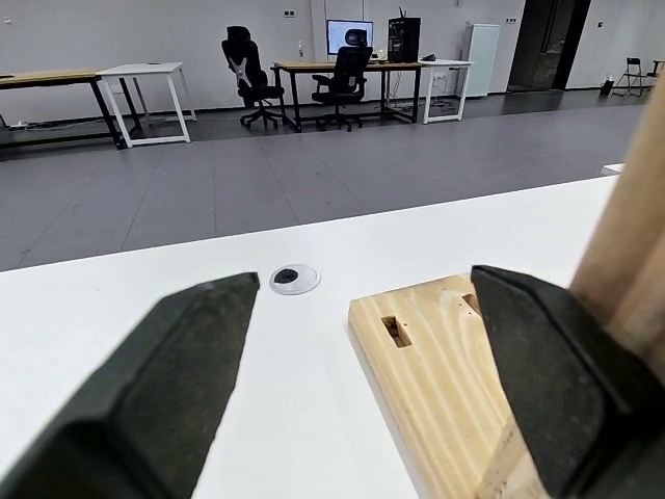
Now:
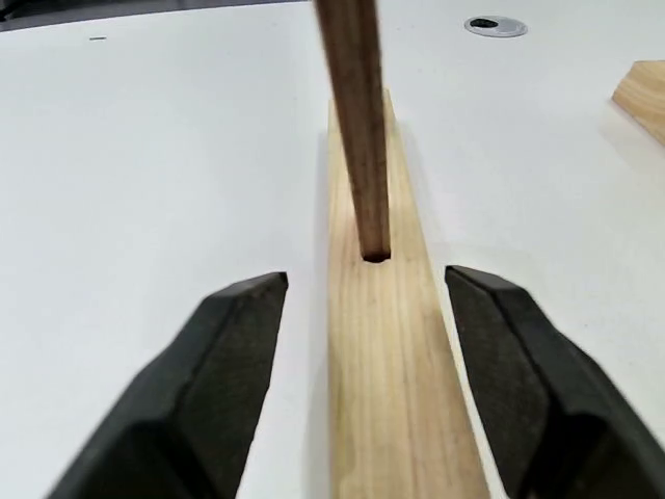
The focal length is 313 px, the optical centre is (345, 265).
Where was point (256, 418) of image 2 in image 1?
on the gripper
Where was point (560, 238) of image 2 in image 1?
out of view
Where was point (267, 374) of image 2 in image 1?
on the gripper
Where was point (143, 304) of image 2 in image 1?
out of view
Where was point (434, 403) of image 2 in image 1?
out of view
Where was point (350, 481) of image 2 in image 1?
out of view
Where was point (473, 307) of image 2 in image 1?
on the gripper
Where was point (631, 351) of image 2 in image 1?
out of view
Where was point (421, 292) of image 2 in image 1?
out of view
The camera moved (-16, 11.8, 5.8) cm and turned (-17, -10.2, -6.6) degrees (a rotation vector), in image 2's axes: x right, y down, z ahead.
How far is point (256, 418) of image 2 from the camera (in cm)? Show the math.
In image 1: it moves with the camera, so can't triangulate
Estimated depth ≈ 8.0 cm
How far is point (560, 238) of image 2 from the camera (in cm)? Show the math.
In image 1: out of view, so can't triangulate
Estimated depth ≈ 17.1 cm
